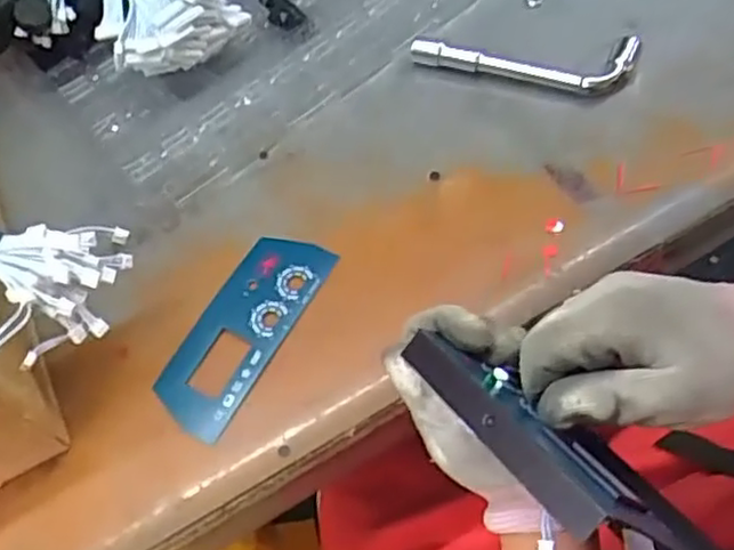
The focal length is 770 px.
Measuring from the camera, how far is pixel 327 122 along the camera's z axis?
1.872ft

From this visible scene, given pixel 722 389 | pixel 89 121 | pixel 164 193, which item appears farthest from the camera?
pixel 89 121

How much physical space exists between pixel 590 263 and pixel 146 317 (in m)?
0.294

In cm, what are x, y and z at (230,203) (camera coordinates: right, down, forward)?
(-9.8, -5.1, 55.1)

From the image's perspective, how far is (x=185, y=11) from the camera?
1.777 feet

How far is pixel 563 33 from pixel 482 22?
2.46 inches

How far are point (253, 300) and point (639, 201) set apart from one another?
263mm

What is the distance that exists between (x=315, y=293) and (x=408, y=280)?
0.063 meters

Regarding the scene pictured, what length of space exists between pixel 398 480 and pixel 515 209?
26.3 cm

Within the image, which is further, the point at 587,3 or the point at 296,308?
the point at 587,3

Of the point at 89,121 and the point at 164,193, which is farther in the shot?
the point at 89,121

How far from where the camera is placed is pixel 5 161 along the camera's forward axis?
59.5 cm

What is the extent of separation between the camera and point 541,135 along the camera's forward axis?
1.755 ft

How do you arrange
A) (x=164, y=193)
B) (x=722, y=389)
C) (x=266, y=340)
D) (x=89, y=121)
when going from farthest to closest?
1. (x=89, y=121)
2. (x=164, y=193)
3. (x=266, y=340)
4. (x=722, y=389)

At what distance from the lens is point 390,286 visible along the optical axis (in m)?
0.514

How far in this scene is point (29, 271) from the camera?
1.357ft

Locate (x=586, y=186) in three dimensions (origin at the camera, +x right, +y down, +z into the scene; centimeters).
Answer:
(14.9, -6.0, 51.8)

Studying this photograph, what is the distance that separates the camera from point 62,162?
59.1 centimetres

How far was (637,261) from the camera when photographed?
49.4cm

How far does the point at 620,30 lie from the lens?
0.557m

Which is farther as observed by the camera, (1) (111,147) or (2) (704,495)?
(1) (111,147)

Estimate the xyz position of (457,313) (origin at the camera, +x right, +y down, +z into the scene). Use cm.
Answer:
(4.3, 1.8, 36.5)

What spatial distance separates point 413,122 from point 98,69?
256 mm
